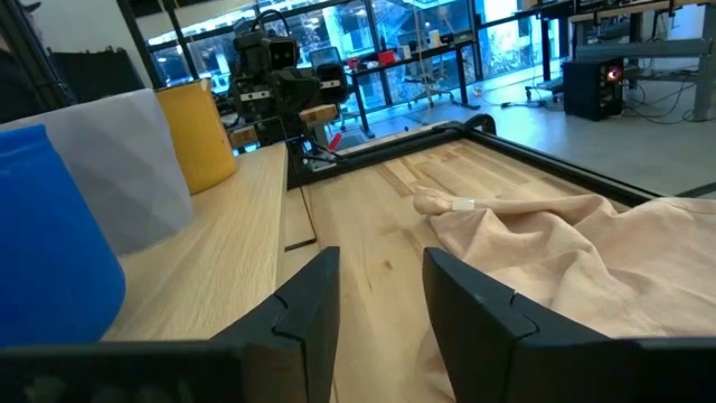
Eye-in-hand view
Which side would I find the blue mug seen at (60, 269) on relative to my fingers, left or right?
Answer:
left
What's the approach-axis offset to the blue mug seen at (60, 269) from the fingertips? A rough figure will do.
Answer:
~25 mm
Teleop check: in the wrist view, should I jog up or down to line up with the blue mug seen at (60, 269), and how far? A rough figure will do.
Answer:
down: 19 mm
